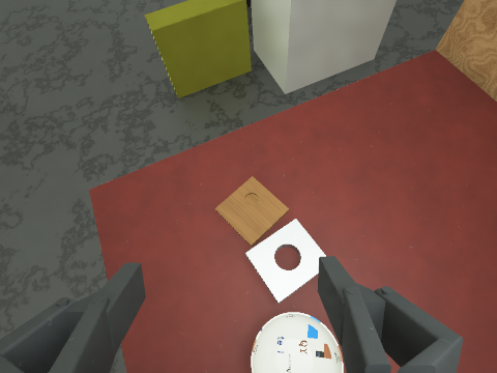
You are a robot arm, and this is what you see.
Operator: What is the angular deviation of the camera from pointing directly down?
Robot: 27 deg
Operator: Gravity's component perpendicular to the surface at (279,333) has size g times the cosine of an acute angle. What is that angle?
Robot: 34 deg
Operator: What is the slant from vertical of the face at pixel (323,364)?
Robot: 56 deg
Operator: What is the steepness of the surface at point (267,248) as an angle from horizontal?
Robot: 0 deg
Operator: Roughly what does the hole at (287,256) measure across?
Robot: 4 cm
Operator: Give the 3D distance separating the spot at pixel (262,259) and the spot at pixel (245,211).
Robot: 8 cm
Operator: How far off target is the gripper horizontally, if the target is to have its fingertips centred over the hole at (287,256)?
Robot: 8 cm
